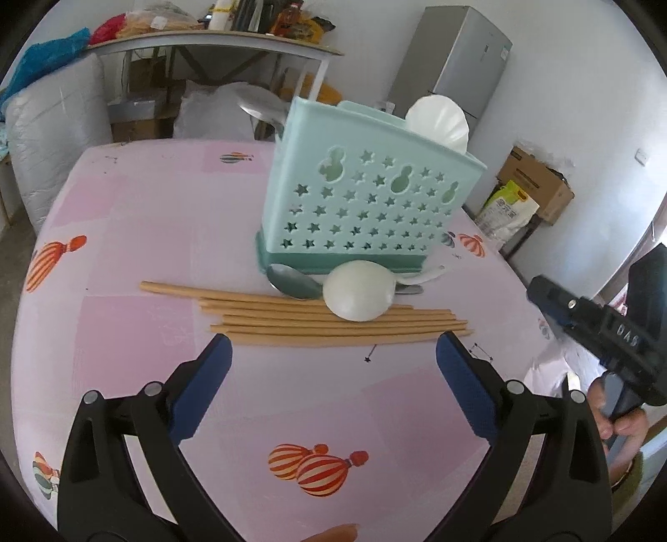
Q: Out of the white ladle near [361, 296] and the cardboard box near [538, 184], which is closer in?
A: The white ladle, by the look of it.
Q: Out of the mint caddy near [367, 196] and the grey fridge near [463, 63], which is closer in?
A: The mint caddy, by the look of it.
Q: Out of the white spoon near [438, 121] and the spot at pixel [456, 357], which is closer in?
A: The spot at pixel [456, 357], by the look of it.
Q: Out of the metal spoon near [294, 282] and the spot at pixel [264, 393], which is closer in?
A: The spot at pixel [264, 393], by the look of it.
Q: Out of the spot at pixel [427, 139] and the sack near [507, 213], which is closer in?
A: The spot at pixel [427, 139], by the look of it.
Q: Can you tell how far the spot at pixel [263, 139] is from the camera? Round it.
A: About 54 in from the camera.
